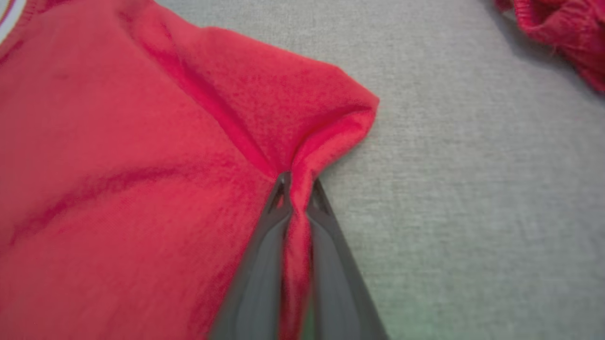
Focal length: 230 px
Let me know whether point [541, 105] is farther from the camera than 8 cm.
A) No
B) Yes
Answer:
B)
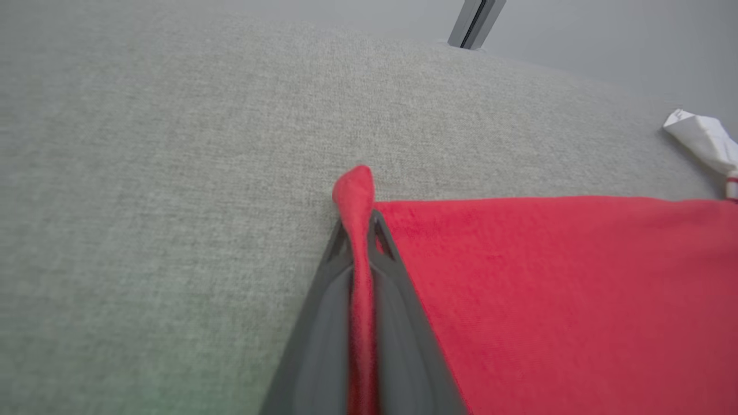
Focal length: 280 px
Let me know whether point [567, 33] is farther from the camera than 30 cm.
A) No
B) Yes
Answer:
B)
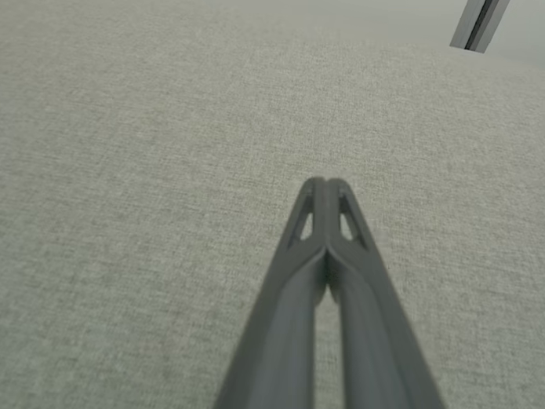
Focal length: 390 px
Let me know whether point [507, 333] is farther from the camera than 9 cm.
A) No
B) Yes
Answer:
B)
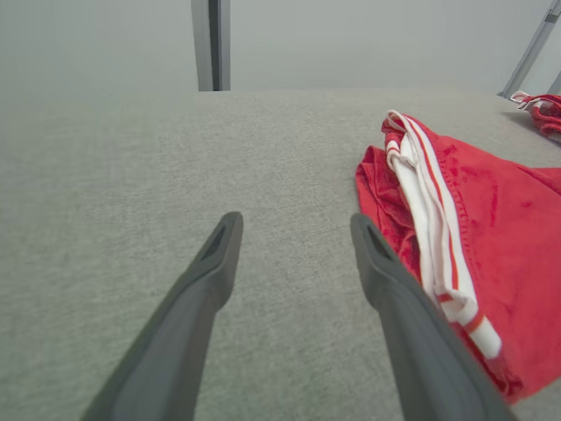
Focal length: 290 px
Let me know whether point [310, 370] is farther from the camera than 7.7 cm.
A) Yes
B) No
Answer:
A)
